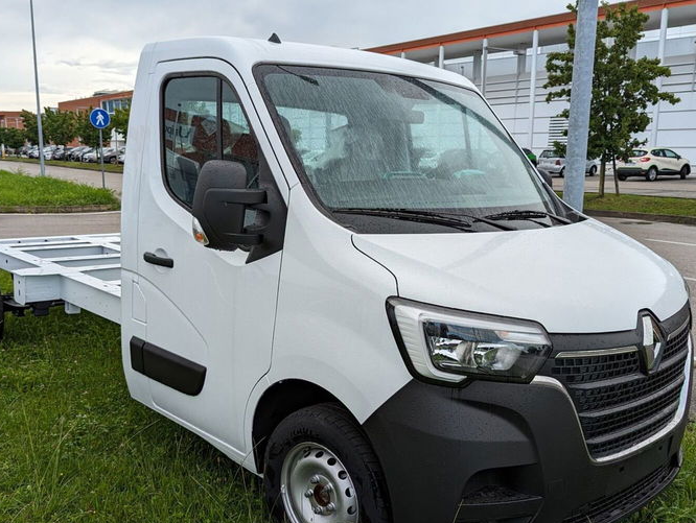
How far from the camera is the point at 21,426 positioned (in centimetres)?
441

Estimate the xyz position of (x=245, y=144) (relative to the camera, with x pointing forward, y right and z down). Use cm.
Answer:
(322, -43, -49)

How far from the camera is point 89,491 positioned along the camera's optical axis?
3.64 meters

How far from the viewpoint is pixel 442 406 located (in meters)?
2.47

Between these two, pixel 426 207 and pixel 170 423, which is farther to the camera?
pixel 170 423

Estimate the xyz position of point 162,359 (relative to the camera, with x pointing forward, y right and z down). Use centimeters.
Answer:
(372, -92, 48)

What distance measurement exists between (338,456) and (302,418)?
8.9 inches

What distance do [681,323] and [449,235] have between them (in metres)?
1.04

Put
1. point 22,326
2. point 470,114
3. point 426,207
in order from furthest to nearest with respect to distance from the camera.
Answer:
point 22,326 > point 470,114 > point 426,207

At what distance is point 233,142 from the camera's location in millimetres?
3287

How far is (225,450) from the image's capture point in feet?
11.3

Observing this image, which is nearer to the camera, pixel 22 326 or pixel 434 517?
pixel 434 517

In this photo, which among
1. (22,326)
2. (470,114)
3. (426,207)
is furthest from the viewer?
(22,326)

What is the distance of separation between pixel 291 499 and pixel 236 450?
14.3 inches

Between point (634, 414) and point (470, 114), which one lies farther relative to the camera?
point (470, 114)

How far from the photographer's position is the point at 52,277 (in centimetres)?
541

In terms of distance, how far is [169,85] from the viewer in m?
3.68

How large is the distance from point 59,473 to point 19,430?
0.73m

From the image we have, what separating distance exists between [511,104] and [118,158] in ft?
98.5

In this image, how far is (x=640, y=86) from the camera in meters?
22.4

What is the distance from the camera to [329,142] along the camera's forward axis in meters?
3.21

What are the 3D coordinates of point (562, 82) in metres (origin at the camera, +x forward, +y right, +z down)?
(22.97, 6.30, -5.24)

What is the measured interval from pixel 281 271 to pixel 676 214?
1924 cm
